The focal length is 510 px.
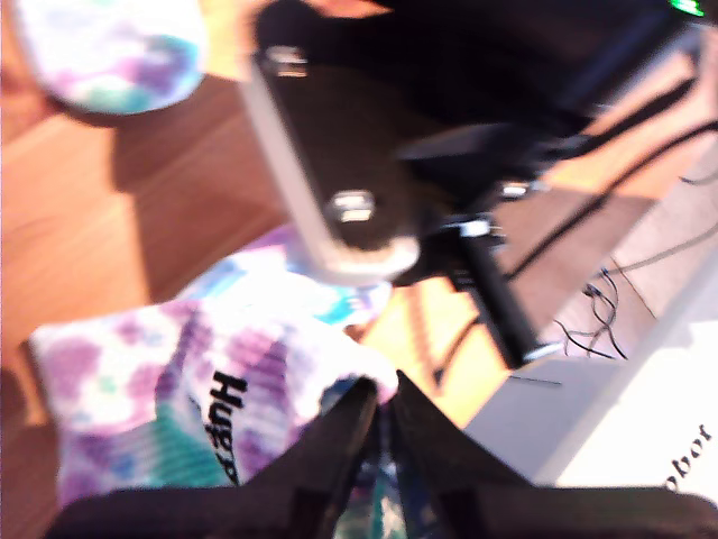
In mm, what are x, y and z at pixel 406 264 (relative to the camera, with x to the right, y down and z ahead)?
(9, -4, 127)

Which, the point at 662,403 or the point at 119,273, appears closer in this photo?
the point at 119,273

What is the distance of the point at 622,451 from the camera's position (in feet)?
1.165

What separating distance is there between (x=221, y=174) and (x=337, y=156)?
157 millimetres

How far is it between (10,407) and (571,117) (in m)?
0.261

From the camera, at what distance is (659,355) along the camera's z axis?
376 mm

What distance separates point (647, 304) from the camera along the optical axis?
155.9 centimetres

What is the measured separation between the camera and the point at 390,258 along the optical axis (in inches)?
4.92

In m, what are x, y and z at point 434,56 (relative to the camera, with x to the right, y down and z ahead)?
(0.018, -0.065, 0.148)

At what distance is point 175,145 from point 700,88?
0.394 meters

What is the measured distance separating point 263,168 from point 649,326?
5.169 feet

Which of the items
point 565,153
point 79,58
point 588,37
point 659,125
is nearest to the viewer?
point 588,37

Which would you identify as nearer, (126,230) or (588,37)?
(588,37)

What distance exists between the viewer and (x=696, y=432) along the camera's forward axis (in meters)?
0.371

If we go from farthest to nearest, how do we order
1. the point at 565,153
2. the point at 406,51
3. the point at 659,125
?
the point at 659,125, the point at 565,153, the point at 406,51

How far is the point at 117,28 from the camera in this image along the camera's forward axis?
0.766 feet

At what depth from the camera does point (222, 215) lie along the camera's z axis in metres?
0.267

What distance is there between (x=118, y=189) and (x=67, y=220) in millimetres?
27

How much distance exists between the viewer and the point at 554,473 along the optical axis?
13.53 inches

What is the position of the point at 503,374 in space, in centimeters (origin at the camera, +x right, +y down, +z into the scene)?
(8.6, 6.2, 33.3)

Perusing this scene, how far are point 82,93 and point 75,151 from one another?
0.032 metres

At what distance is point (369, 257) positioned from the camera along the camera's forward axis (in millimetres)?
124

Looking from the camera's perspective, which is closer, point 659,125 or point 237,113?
point 237,113
